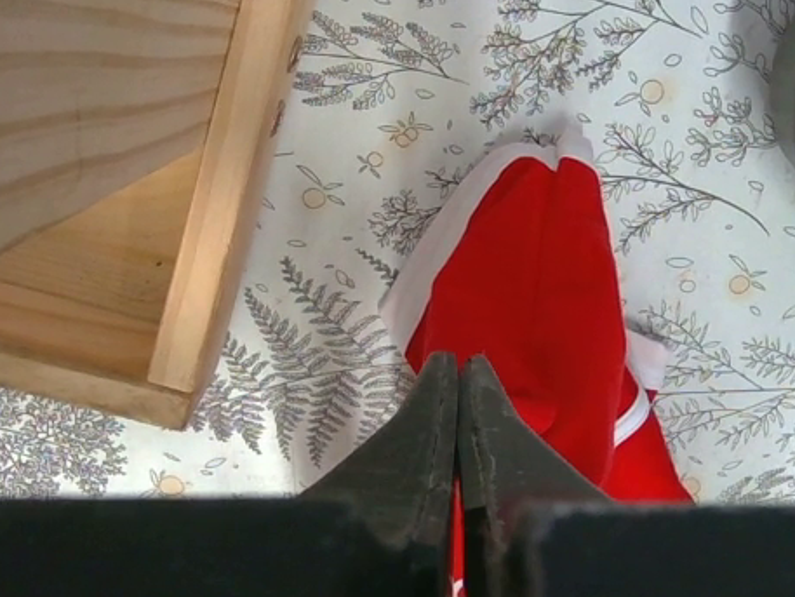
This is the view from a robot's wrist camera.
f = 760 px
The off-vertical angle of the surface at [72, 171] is 0 deg.
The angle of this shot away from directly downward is 19 deg.
